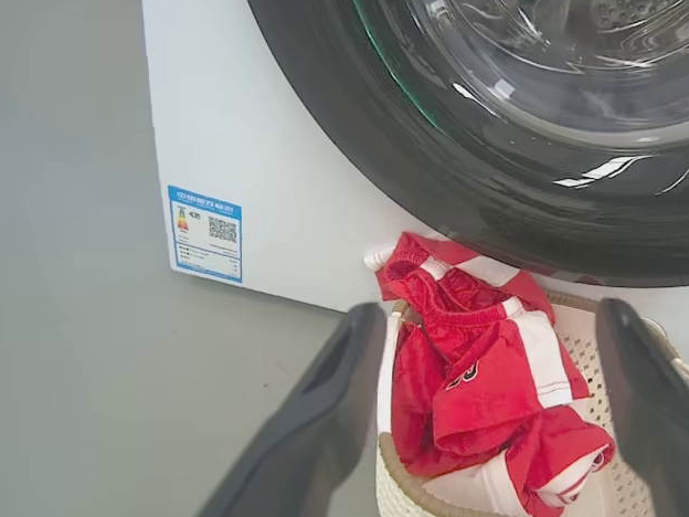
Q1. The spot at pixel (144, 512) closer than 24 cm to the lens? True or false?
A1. false

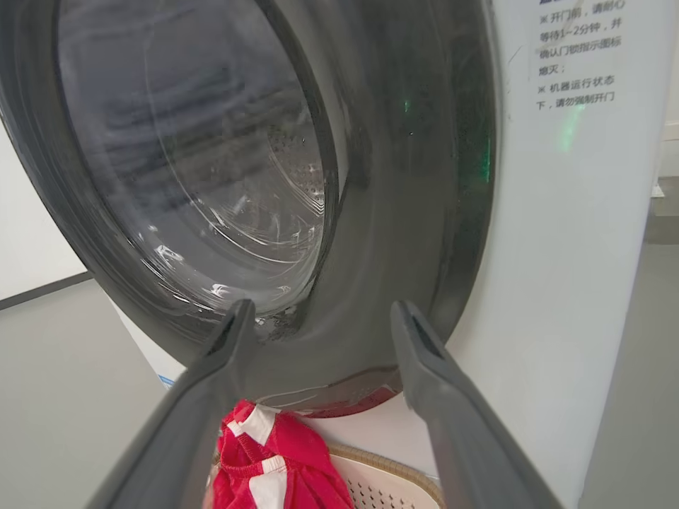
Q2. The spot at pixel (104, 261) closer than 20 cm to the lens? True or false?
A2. false

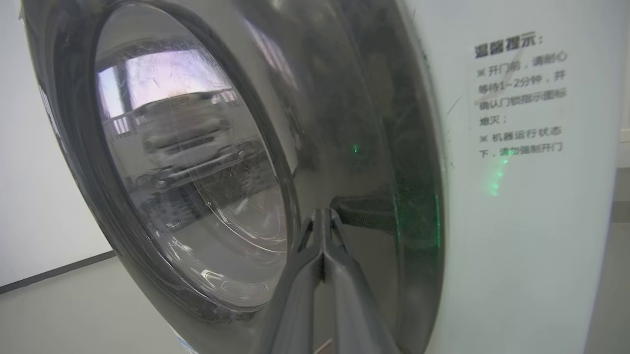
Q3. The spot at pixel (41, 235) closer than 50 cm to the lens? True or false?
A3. false

